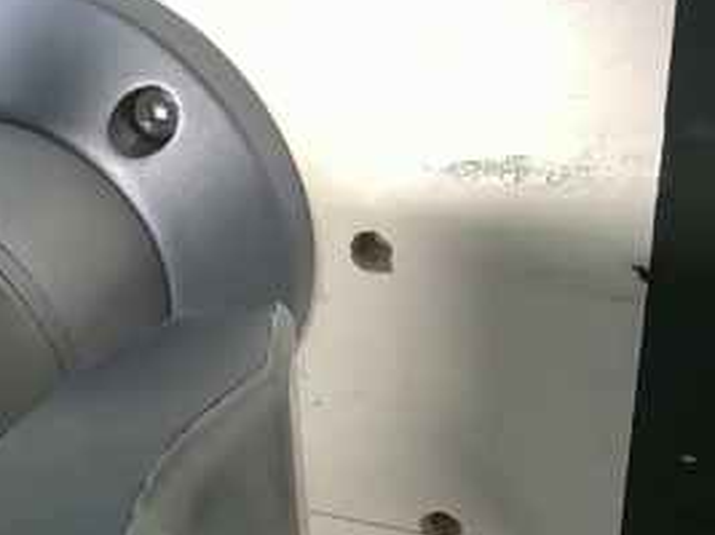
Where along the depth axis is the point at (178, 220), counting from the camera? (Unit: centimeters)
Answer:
19.7
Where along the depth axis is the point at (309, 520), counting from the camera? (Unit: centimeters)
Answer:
25.2
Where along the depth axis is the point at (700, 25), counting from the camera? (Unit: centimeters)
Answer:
17.2
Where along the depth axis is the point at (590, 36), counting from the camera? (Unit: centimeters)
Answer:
17.8
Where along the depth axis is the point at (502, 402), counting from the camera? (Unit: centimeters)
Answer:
21.7
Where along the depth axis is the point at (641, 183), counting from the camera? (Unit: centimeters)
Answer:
18.6
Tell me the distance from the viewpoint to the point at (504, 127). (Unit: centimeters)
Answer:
18.9
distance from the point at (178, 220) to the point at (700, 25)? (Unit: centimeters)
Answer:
9.4
